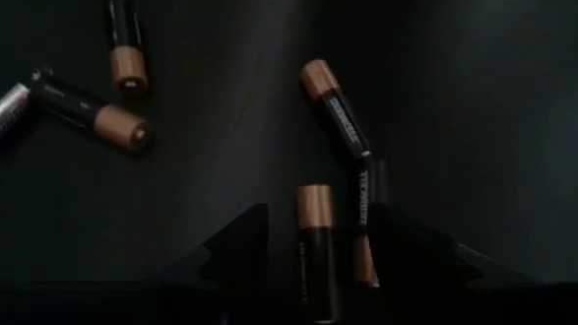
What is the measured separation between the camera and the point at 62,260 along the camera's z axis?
0.118 metres

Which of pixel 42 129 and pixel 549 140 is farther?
pixel 549 140

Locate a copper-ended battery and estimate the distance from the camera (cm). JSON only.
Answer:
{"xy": [316, 247], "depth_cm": 11.8}

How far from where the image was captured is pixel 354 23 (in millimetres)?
172

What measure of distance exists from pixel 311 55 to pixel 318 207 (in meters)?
0.081

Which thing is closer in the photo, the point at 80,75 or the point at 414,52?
the point at 80,75

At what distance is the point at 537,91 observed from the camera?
16.6cm

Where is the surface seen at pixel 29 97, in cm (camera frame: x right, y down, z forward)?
(-10.9, -2.7, 13.1)

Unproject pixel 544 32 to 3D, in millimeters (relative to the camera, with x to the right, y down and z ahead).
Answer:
(145, -74, 182)

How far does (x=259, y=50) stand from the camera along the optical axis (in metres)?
0.160

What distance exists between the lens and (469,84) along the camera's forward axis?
16.4cm

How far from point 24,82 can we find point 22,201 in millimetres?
50

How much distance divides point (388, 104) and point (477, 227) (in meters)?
0.067

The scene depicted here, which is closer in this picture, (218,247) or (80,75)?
(218,247)

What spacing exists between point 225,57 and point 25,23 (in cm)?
10.0

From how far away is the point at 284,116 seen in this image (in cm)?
14.8

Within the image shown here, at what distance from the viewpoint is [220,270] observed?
62 mm

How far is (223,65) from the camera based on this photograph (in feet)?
0.508
